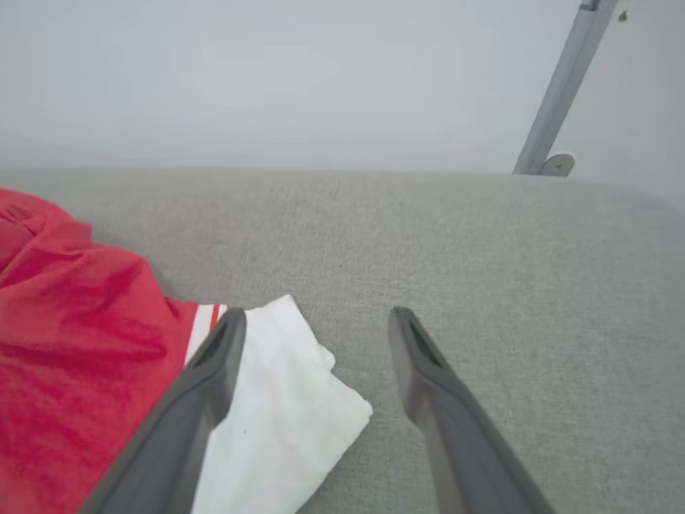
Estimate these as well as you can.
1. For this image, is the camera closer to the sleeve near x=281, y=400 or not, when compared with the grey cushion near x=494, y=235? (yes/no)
yes
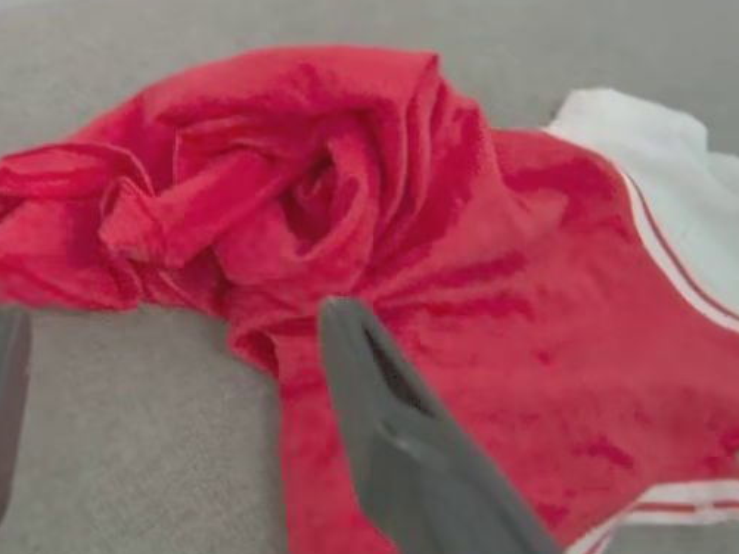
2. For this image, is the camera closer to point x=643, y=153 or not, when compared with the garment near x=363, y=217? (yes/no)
no
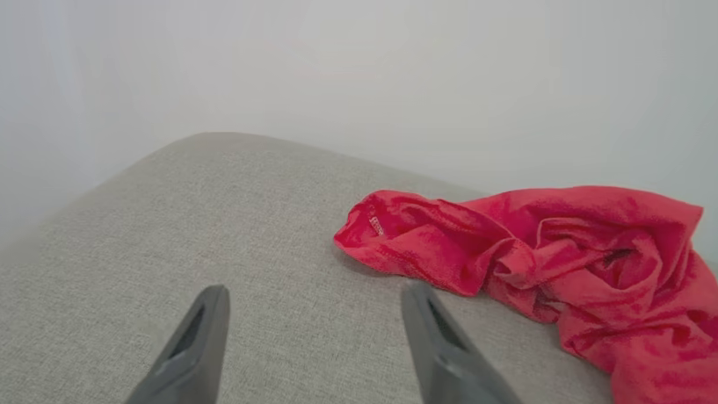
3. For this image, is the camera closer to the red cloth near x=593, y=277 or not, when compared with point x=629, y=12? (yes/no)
yes
